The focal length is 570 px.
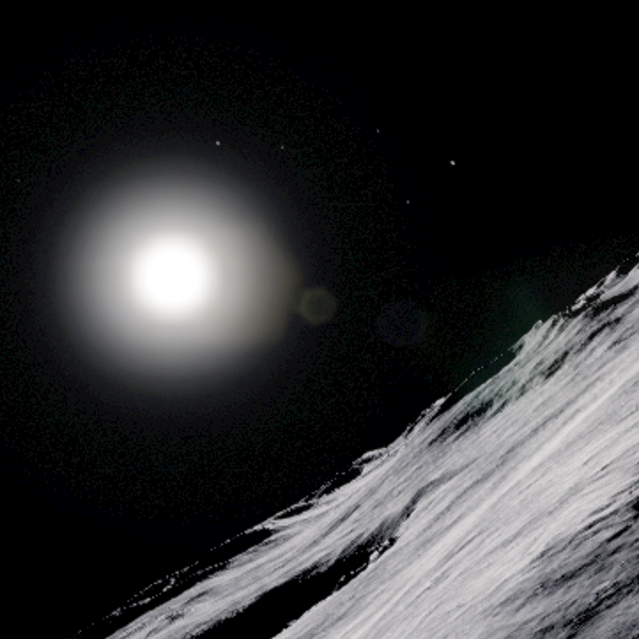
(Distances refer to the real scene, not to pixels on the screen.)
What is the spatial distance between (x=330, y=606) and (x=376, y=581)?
927 centimetres

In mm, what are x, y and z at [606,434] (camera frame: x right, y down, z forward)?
(15945, 6384, 30351)

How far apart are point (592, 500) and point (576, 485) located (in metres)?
3.91

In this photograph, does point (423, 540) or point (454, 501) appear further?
point (454, 501)

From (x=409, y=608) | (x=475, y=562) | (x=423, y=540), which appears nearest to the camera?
(x=475, y=562)

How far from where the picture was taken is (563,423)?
71.1m

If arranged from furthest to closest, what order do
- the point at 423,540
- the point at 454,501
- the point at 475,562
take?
1. the point at 454,501
2. the point at 423,540
3. the point at 475,562

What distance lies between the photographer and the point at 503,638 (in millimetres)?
13476

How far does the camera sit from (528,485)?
106 feet

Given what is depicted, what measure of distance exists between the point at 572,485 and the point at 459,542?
11.5 meters

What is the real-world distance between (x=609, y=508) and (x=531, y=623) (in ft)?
20.3

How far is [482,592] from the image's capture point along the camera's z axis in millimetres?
18692

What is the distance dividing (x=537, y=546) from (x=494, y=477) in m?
58.2

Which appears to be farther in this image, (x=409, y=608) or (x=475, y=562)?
(x=409, y=608)

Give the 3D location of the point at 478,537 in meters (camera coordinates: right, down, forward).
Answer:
(8.34, 11.25, 28.83)

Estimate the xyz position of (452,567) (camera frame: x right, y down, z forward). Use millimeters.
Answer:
(6443, 11832, 26739)

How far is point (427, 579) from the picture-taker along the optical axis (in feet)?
96.7

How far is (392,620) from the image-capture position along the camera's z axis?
27.0 m

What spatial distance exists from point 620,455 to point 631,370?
48.1 meters

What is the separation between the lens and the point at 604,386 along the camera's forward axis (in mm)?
74941

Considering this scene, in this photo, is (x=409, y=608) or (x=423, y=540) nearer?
(x=409, y=608)

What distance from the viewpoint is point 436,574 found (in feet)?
93.4

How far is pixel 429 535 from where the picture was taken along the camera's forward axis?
66.5 metres
